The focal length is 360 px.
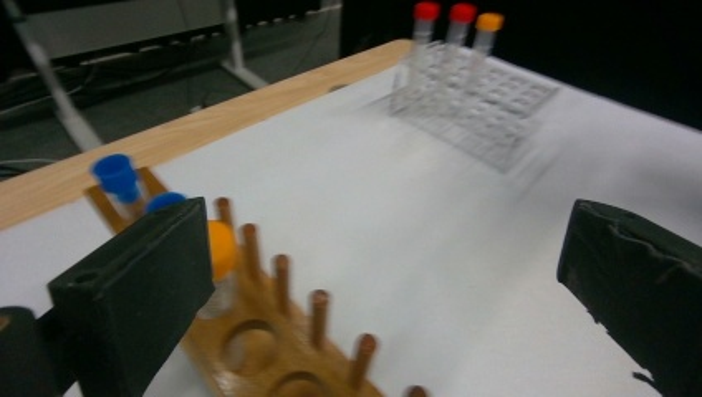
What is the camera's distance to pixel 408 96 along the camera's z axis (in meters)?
0.416

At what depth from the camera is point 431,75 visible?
0.385 meters

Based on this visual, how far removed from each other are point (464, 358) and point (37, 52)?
5.328 feet

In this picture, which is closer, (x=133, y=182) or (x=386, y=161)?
(x=133, y=182)

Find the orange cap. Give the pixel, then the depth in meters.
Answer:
(222, 248), 0.127 meters

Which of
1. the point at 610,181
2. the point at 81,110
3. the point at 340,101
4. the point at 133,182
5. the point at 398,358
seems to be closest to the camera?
the point at 133,182

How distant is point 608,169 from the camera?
0.392 m

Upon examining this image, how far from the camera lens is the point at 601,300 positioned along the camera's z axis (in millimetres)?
74

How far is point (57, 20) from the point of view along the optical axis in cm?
125.2

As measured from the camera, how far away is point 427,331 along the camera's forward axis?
0.243m

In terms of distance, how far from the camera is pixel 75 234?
11.04 inches

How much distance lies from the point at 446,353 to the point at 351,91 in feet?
1.158

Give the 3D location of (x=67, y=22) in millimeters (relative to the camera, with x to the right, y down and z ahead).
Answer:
(-1012, -631, 1271)

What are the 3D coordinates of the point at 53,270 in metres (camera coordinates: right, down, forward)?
(-0.213, 0.051, 0.255)

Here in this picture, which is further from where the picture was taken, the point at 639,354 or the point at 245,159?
the point at 245,159

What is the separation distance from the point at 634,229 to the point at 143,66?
7.076ft

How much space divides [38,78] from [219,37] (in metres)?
0.916

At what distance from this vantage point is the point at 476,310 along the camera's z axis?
0.843ft
